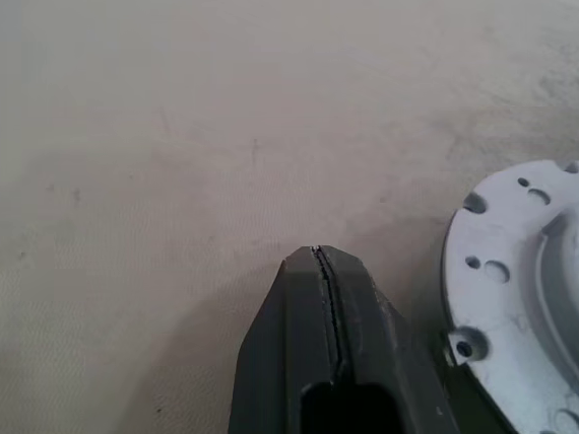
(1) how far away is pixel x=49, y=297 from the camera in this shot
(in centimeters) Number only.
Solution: 10.8
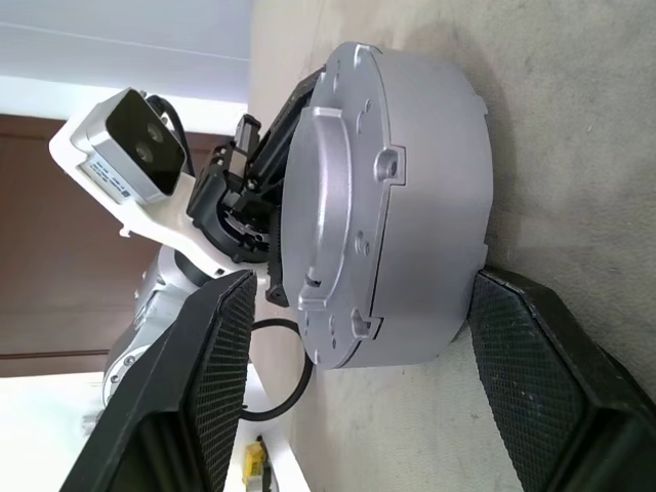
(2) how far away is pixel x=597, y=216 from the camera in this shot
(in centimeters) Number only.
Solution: 7.8
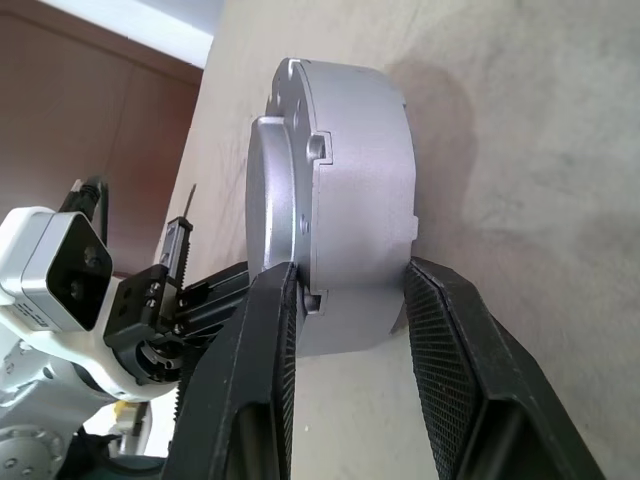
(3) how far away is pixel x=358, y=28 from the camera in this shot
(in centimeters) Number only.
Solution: 18.0
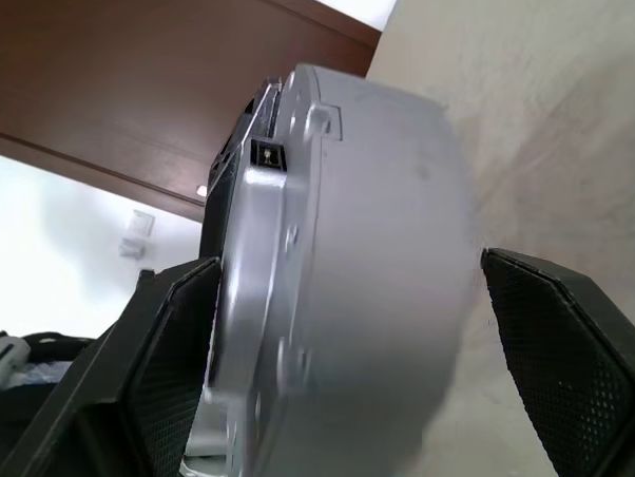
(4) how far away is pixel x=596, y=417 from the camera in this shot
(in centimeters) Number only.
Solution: 6.2
